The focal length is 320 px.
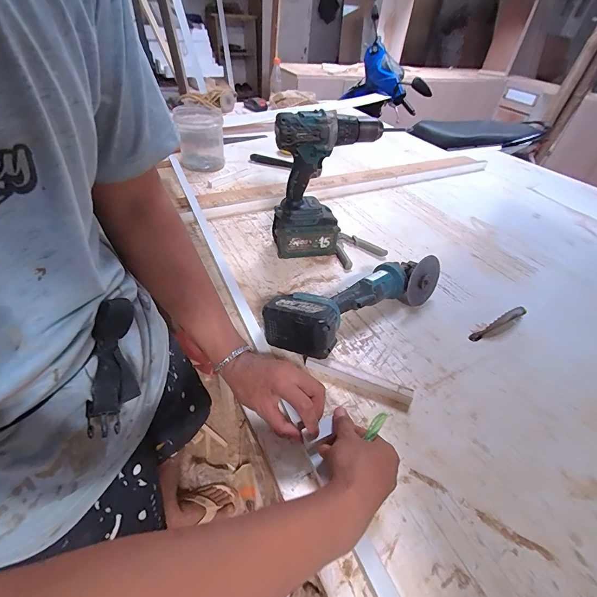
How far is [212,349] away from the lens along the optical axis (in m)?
0.41

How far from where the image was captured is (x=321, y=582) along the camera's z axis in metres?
0.32

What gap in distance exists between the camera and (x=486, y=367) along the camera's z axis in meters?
0.54

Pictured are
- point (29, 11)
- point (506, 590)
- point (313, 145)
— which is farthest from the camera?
point (313, 145)

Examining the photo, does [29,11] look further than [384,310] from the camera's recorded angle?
No

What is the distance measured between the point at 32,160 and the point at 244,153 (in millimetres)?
1258

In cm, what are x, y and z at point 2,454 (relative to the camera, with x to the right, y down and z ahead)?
(-25.1, 13.2, 26.9)

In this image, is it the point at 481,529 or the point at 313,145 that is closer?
the point at 481,529

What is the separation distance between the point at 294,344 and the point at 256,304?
139 mm

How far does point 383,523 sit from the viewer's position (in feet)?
1.17

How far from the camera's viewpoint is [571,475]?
416 mm

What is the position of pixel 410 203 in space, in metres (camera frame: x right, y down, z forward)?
(0.358, -0.302, 1.007)

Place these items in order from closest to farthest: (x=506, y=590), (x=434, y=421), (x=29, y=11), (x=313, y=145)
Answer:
1. (x=29, y=11)
2. (x=506, y=590)
3. (x=434, y=421)
4. (x=313, y=145)

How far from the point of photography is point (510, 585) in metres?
0.33

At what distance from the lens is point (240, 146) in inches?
53.34

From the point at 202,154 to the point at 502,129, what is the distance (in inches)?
86.48

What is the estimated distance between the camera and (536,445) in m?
0.44

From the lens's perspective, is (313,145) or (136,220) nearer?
(136,220)

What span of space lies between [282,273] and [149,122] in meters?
0.41

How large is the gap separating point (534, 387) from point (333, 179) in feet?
2.67

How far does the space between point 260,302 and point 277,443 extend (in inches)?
10.61

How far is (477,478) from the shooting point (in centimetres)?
40.0

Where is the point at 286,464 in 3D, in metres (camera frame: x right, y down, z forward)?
(-0.015, 0.207, 0.396)
